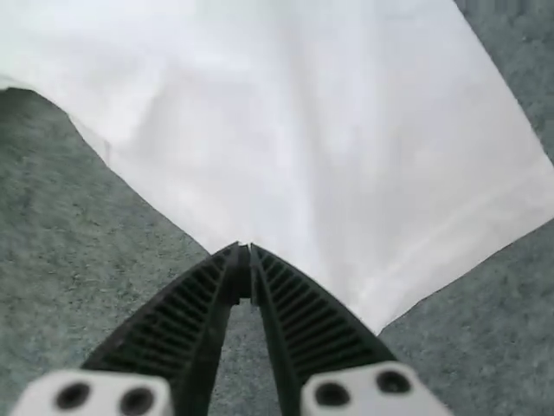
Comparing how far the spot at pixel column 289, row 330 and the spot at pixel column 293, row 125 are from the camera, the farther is the spot at pixel column 293, row 125.
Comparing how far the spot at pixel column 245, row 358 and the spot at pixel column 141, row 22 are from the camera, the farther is the spot at pixel column 245, row 358.
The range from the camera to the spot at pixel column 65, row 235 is 0.171 meters.
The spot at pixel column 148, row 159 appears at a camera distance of 0.162 meters.
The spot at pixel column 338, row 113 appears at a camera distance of 0.164 meters.
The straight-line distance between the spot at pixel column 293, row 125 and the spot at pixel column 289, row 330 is 0.096 meters.
